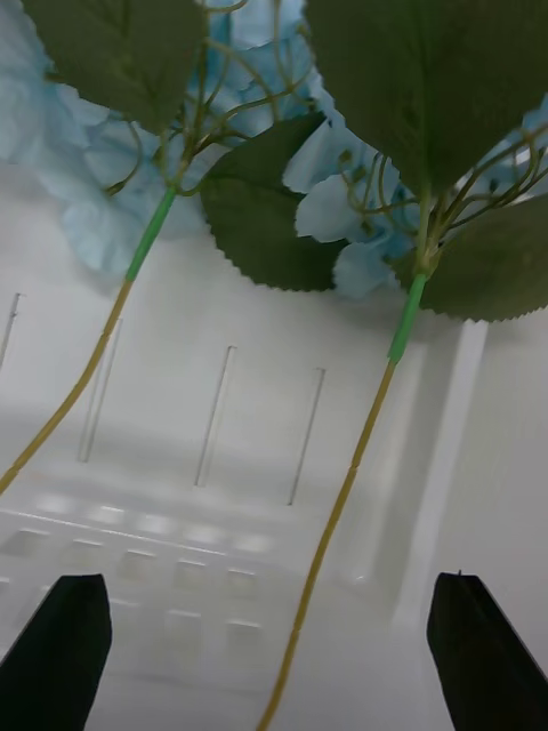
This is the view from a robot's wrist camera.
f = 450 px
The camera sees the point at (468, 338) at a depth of 8.7 in.
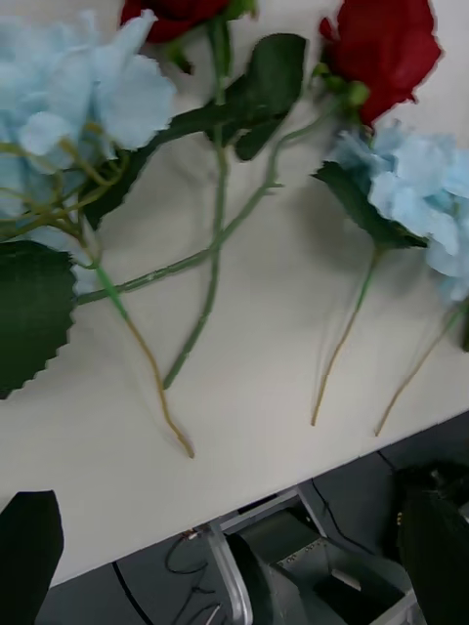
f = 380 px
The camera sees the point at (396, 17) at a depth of 9.2 in.
